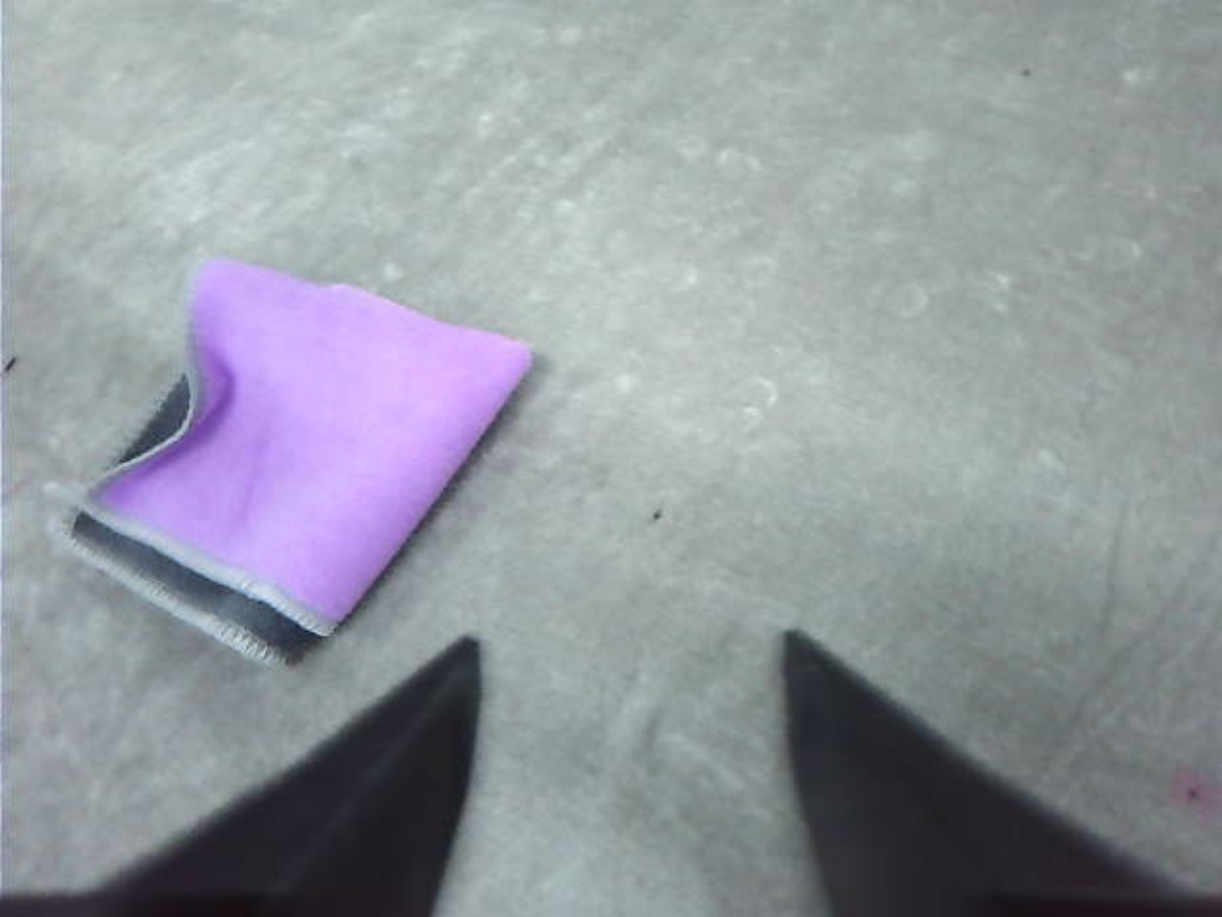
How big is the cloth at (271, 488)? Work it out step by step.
Actual size ≈ 13.3 cm
Opposite edges: (196, 626), (377, 296)
Apparent size = √((377 − 196)² + (626 − 296)²) = 376 px
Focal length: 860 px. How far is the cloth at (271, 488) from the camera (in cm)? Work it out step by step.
Distance = focal length × actual size ÷ apparent size = 860 × 13.3 ÷ 376 = 30.4 cm
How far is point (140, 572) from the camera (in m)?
0.30
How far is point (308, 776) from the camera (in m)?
0.09
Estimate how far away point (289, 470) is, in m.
0.31
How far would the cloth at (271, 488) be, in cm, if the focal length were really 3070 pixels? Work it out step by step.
Distance = focal length × actual size ÷ apparent size = 3070 × 13.3 ÷ 376 = 108.6 cm
